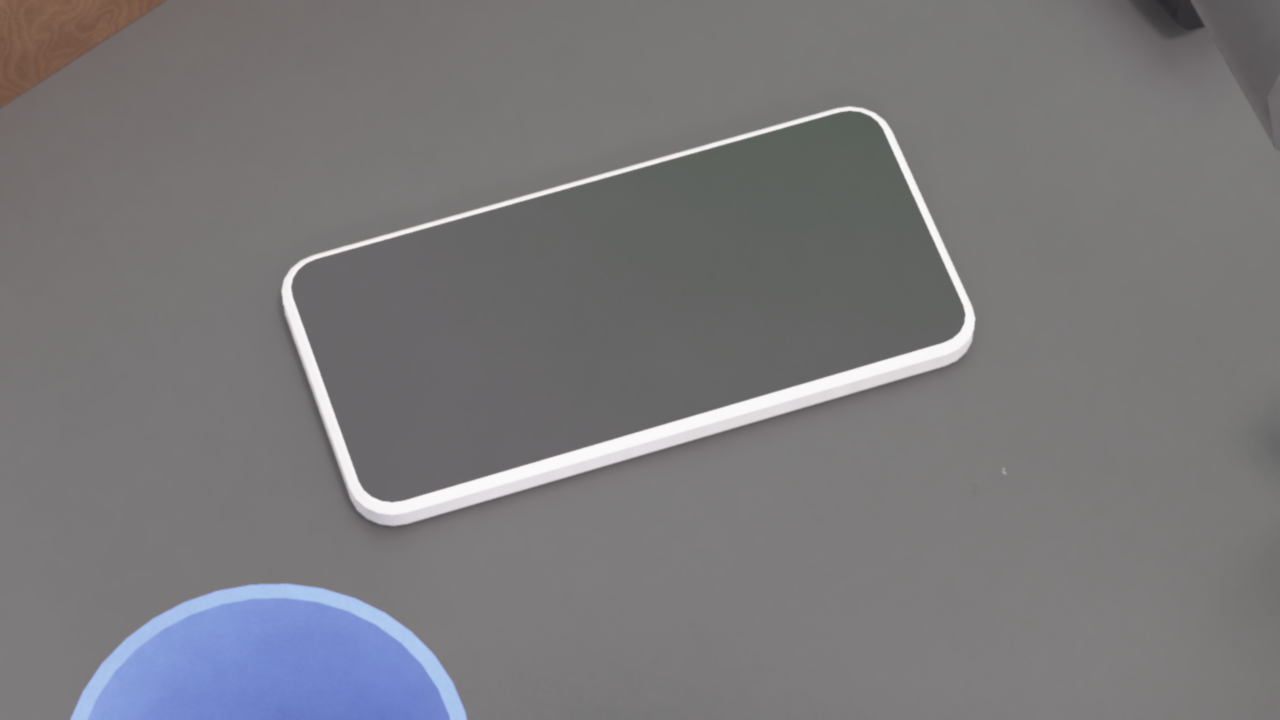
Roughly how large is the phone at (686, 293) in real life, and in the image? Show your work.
Physical size ≈ 14.7 cm
Opposite edges: (317, 402), (932, 221)
Size in pixels = √((932 - 317)² + (402 - 221)²) = 641 px
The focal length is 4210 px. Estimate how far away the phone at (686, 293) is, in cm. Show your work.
Depth = focal length · physical size / size in pixels = 4210 · 14.7 / 641 = 96.5 cm
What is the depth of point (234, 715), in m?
0.831
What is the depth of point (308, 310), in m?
0.947
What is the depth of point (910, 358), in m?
0.943
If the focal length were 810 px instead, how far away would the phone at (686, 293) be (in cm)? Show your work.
Depth = focal length · physical size / size in pixels = 810 · 14.7 / 641 = 18.6 cm
